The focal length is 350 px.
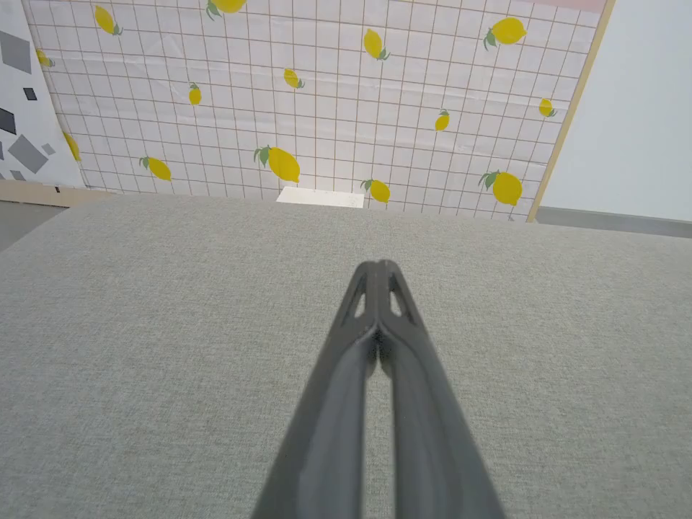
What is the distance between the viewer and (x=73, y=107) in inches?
34.35

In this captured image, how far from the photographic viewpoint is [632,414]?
211 mm

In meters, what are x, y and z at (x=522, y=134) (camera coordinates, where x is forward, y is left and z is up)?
(0.813, -0.428, 0.304)

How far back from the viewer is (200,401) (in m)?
0.212

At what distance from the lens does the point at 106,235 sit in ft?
1.175

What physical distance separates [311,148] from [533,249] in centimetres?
65.3

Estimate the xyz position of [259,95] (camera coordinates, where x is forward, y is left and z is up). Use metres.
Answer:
(0.818, 0.203, 0.387)

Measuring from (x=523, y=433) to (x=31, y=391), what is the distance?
0.295 m

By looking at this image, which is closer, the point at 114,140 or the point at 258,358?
the point at 258,358

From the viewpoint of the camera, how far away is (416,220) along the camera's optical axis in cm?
40.9

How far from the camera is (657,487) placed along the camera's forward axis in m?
0.179

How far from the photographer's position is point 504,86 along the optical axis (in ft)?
2.477

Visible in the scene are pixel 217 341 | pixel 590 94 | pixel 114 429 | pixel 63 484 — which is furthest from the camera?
pixel 590 94

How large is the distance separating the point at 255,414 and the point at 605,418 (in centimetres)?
21.4

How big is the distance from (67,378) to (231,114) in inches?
30.23

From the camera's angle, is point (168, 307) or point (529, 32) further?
point (529, 32)

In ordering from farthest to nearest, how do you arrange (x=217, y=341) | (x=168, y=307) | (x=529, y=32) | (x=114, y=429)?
(x=529, y=32) > (x=168, y=307) > (x=217, y=341) > (x=114, y=429)

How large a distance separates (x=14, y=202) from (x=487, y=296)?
139.3 centimetres

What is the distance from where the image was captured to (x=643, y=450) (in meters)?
0.194

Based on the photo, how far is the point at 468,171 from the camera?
88.0cm

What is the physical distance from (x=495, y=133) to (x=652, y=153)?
1.939 ft

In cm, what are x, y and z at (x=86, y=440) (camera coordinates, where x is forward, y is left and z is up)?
(19.3, 13.9, -9.7)

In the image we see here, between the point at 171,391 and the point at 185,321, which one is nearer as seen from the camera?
the point at 171,391
